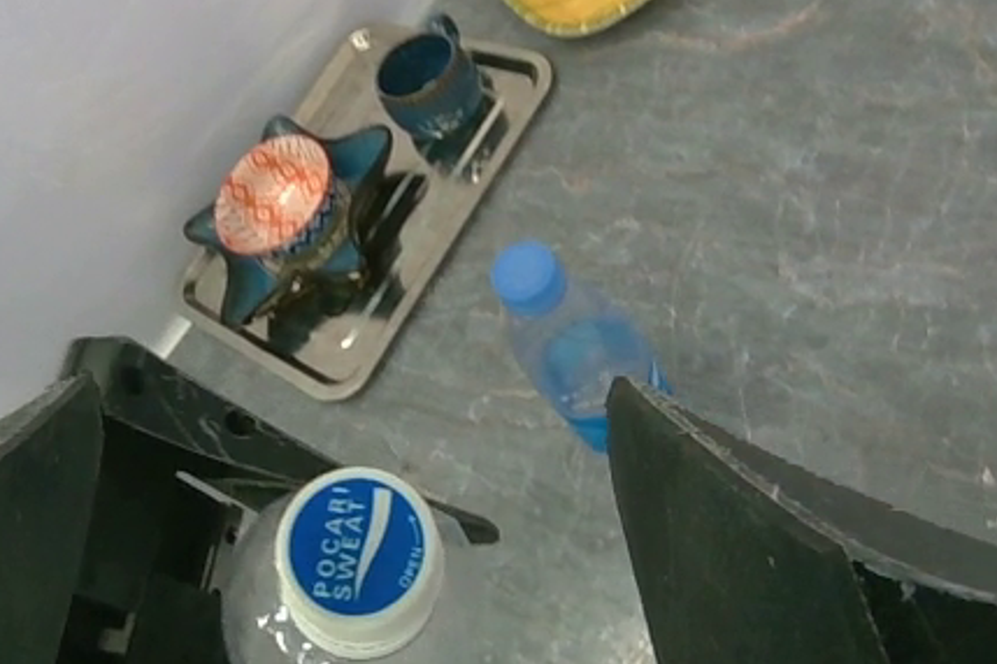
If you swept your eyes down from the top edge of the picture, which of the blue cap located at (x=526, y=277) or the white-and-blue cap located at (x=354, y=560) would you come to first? the blue cap
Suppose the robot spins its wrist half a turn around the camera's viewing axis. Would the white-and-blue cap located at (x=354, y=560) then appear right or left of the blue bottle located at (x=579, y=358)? right
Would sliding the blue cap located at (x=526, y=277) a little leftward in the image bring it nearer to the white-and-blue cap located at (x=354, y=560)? yes
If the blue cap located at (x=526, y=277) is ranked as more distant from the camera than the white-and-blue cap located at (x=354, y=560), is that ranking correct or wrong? correct
